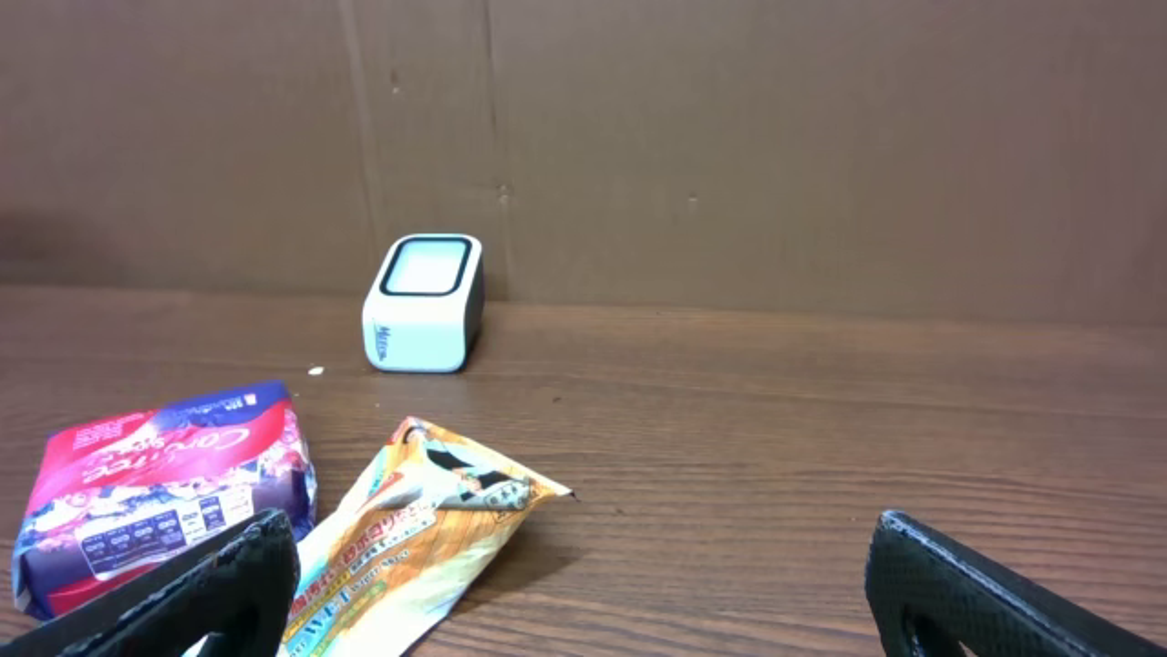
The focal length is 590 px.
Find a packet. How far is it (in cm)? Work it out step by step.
Location: (440, 500)
Edges: (347, 493), (453, 601)
Size in pixels = sqrt((453 - 347)**2 + (601 - 493)**2) = 151 px
Physical size ~ 7.6 cm
Depth = focal length * physical size / size in pixels = 590 * 7.6 / 151 = 29.7 cm
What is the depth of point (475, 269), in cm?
53.1
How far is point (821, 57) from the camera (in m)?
0.519
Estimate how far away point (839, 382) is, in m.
0.490
